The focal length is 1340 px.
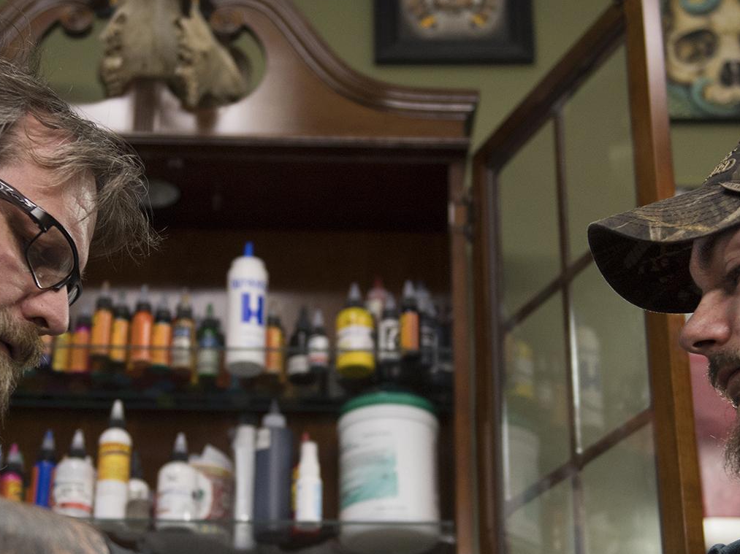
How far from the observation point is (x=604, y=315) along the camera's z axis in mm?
2157

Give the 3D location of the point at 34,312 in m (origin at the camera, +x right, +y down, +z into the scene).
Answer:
(-0.35, 0.04, 1.40)

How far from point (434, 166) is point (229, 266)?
0.50 meters

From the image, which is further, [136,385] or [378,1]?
[378,1]

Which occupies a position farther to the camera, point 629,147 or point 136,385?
point 136,385

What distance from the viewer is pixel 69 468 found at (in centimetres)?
245

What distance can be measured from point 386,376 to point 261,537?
1.27ft

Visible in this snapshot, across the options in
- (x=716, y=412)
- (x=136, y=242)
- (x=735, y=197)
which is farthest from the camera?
(x=716, y=412)

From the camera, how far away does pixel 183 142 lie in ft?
8.39

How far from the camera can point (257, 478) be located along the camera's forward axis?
2.49 m

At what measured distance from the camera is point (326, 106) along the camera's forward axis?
2.65 metres

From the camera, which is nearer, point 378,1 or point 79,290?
point 79,290

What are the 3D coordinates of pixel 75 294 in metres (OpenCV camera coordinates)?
(-0.33, 0.02, 1.49)

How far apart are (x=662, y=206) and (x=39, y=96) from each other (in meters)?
0.69

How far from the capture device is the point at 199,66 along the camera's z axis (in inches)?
102

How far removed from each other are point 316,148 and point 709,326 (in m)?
1.34

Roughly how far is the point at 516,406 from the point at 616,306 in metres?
0.40

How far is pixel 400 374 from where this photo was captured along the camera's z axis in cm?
255

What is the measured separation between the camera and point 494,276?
8.40 feet

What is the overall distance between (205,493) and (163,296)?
18.7 inches

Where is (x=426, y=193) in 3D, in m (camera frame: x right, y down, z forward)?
(0.11, -0.17, 2.73)

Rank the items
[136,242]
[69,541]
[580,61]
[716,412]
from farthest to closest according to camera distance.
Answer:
[716,412] > [580,61] > [136,242] > [69,541]

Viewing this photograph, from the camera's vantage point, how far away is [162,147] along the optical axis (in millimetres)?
2560
